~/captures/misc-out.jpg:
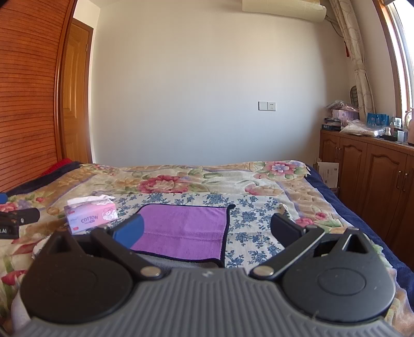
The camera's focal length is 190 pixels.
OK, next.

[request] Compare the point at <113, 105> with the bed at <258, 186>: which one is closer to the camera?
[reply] the bed at <258, 186>
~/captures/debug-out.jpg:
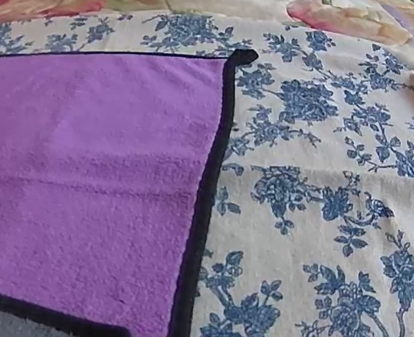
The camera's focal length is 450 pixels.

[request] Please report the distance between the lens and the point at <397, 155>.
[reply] about 0.30 m
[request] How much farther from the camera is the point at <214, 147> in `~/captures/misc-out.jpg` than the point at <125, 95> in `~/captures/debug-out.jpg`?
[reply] 1.50 m
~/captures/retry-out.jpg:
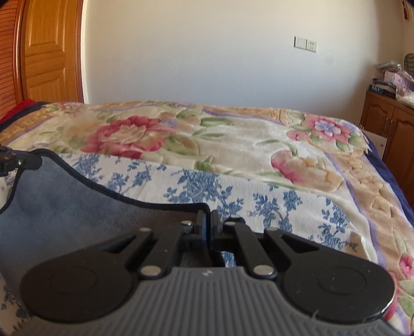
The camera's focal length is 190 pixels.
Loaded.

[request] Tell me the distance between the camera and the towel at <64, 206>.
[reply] about 0.18 m
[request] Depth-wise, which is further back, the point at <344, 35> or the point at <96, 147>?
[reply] the point at <344, 35>
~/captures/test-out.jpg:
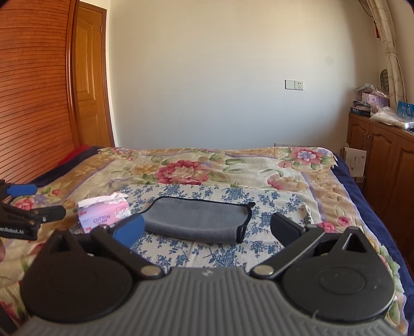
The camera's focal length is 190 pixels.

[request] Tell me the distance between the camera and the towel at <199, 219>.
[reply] about 0.49 m
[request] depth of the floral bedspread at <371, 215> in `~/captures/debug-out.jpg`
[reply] about 0.25 m
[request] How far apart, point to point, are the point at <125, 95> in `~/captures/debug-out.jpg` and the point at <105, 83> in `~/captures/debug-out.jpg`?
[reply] about 0.03 m
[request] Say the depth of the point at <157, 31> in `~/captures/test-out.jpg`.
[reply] about 1.48 m
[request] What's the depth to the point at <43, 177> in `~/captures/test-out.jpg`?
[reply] about 0.69 m
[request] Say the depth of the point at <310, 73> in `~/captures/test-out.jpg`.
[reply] about 1.38 m
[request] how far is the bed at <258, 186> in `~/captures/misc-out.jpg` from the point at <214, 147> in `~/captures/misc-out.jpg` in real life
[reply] about 1.07 m
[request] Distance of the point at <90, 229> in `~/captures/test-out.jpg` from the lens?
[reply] about 0.44 m
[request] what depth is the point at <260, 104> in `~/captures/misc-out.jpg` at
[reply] about 1.70 m
